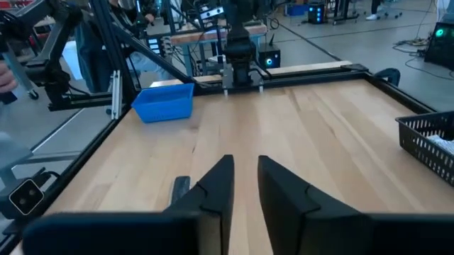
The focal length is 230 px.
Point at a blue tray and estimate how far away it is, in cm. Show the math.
Pixel: (163, 103)
Opposite edges: (133, 107), (192, 99)
Span in pixels = √((192 - 133)² + (107 - 99)²) = 60 px
Actual span ≈ 14.8 cm
Distance from the camera = focal length · actual span / span in pixels = 230 · 14.8 / 60 = 56.7 cm
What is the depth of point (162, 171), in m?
0.427
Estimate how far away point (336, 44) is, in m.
3.956
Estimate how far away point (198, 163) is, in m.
0.433
